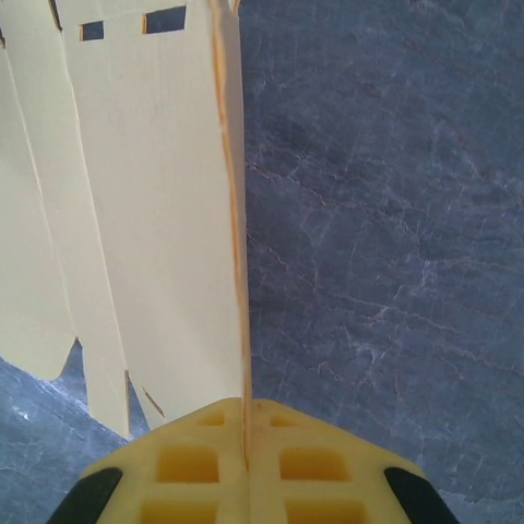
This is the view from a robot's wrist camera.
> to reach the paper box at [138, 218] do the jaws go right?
No
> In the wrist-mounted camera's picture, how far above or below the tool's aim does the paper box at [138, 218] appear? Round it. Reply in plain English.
From the hand camera's perspective, the paper box at [138, 218] is offset from the gripper centerline by 2 cm up.
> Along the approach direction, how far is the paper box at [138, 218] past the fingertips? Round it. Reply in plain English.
The paper box at [138, 218] lies ahead of the gripper tips, along the gripper axis, by 8 cm.
